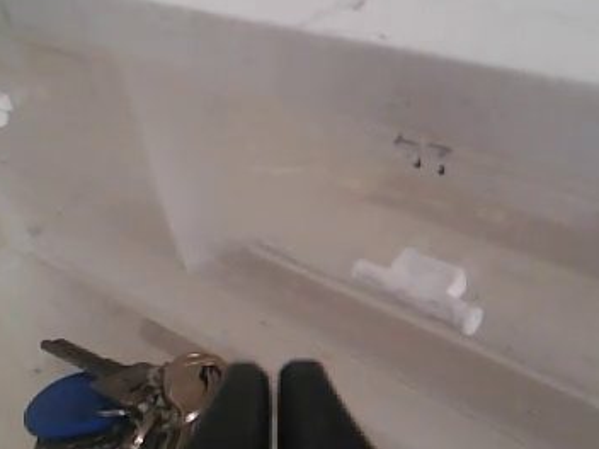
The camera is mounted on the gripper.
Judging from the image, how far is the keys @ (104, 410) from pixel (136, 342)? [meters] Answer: Roughly 0.17 m.
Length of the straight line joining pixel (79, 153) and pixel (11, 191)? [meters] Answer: Roughly 0.08 m.
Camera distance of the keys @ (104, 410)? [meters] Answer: Roughly 0.28 m.
